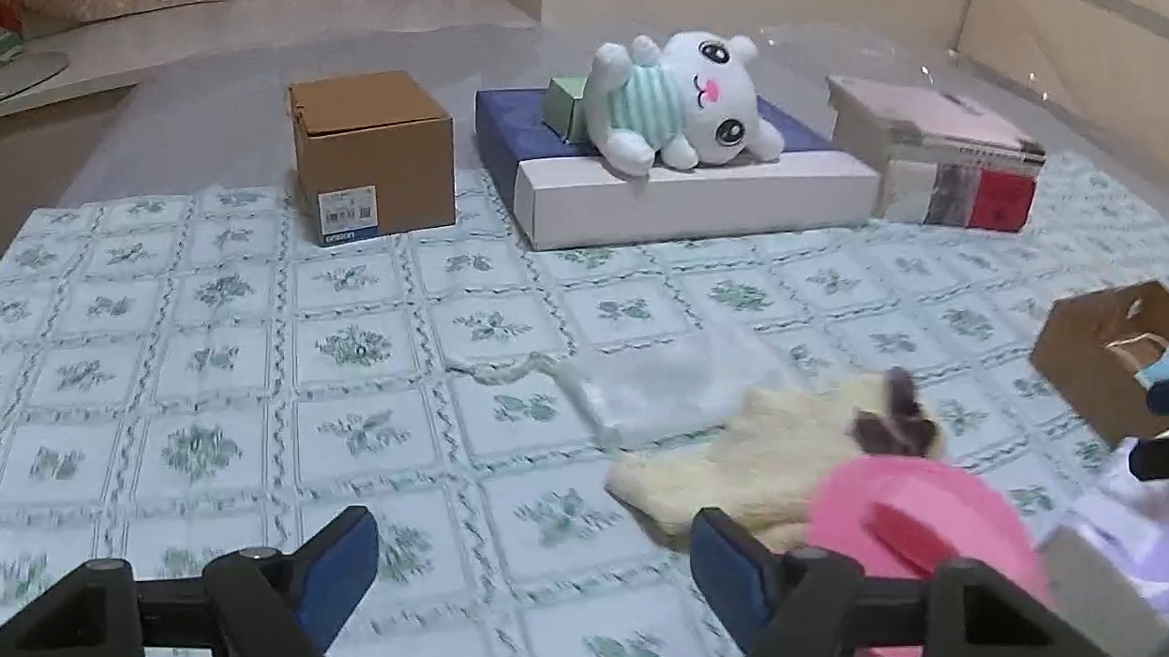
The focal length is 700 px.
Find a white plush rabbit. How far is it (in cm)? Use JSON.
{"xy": [673, 101], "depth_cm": 55.9}
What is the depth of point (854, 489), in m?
0.214
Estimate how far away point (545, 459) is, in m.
0.396
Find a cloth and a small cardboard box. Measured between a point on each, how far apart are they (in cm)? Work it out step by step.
Cloth: at (725, 479), depth ≈ 35.0 cm
Small cardboard box: at (373, 156), depth ≈ 54.8 cm
Difference in the image plane ≈ 32.2 cm
Depth difference = 54.8 − 35.0 = 19.8 cm
Total distance = √(difference in the image plane² + depth difference²) = √(32.2² + 19.8²) = 37.8 cm
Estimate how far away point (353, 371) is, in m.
0.448
